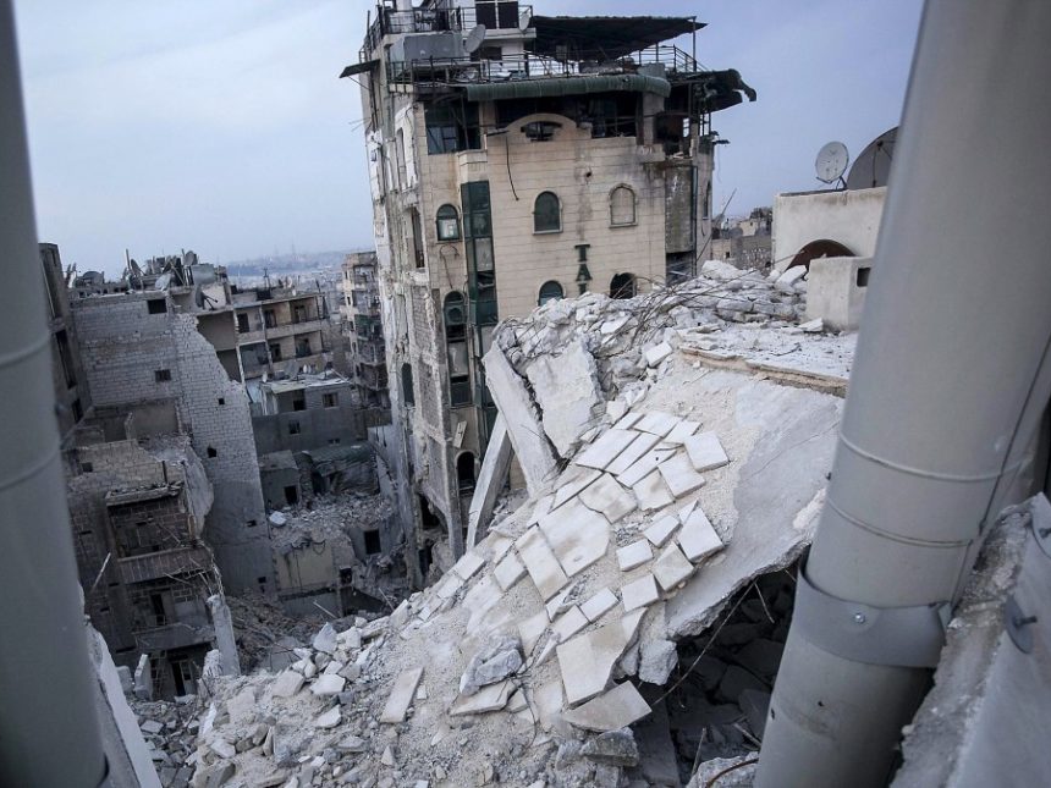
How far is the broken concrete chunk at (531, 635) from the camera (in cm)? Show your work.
Edges: (520, 640), (549, 623)
Physical size ~ 27.1 cm
Size in pixels = sqrt((549 - 520)**2 + (640 - 623)**2) = 34 px
Focal length ~ 710 px
Depth = focal length * physical size / size in pixels = 710 * 27.1 / 34 = 565.9 cm
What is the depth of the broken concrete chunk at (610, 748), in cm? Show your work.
Edges: (581, 749), (638, 749)
Physical size ~ 37.9 cm
Size in pixels = 638 - 581 = 57 px
Depth = focal length * physical size / size in pixels = 710 * 37.9 / 57 = 472.1 cm
